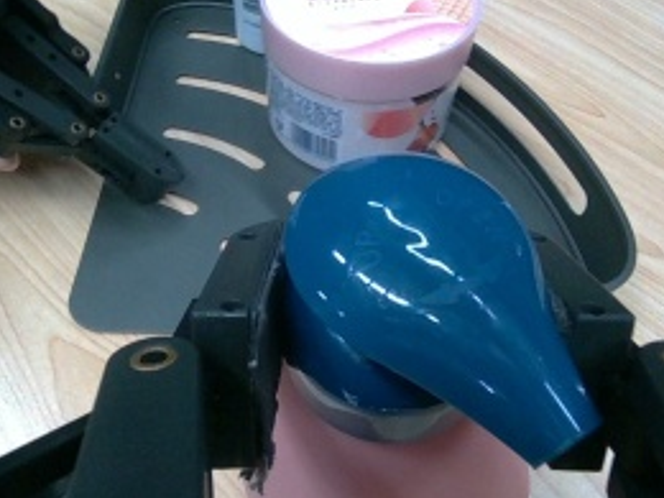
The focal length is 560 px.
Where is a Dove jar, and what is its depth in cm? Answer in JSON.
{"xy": [366, 39], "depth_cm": 22.0}
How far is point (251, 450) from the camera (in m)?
0.078
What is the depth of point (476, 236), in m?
0.080
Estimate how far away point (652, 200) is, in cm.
27.4
